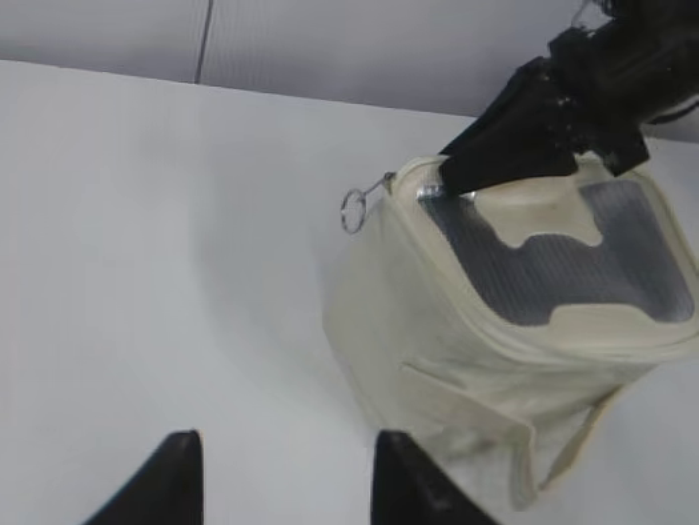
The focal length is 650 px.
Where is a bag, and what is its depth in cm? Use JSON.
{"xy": [493, 313], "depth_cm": 31.9}
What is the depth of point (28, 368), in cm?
39.8
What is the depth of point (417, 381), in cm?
35.7
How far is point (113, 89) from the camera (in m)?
0.58
